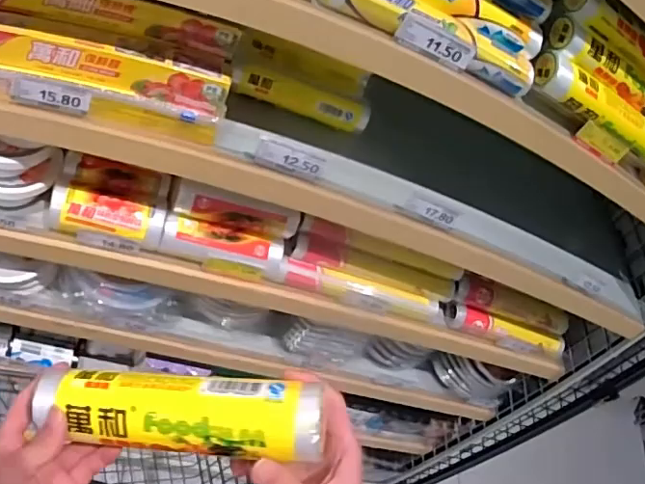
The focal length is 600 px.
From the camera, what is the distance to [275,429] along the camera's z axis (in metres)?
0.36

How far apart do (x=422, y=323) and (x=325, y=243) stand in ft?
0.81

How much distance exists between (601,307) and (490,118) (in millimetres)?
493

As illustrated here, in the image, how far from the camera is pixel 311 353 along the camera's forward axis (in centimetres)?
112.2

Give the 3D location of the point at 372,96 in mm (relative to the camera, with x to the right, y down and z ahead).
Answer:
(80, -209, 847)

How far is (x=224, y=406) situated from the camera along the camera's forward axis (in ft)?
1.20

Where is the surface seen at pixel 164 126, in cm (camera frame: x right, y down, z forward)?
(-17.8, -13.8, 67.5)

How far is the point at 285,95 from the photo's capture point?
0.80m

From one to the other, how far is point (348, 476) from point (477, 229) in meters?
0.53

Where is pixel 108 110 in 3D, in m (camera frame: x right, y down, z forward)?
(-0.234, -0.156, 0.642)

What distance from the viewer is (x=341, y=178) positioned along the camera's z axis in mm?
747

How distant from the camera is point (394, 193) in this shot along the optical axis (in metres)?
0.78

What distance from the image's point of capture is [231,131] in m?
0.73

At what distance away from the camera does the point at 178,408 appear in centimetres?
36.9

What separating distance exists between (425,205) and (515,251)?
7.48 inches

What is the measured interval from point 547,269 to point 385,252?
26.7 cm

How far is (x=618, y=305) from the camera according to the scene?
0.99 metres
